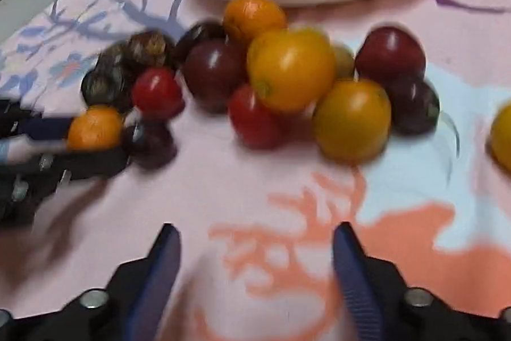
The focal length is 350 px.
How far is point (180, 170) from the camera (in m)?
0.185
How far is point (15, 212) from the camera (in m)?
0.121
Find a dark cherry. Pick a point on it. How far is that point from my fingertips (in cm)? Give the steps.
Where the fingertips would meet: pixel (259, 238), depth ≈ 12.9 cm
Dark cherry: pixel (149, 144), depth ≈ 17.9 cm
Ahead = object depth - fingertip depth = 17.9 - 12.9 = 5.0 cm
Right of the fingertips ≈ -5.7 cm
Down from the fingertips ≈ -3.5 cm
Total distance = sqrt(ahead^2 + right^2 + down^2) = sqrt(5.0^2 + (-5.7)^2 + (-3.5)^2) = 8.4 cm
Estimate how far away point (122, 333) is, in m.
0.069
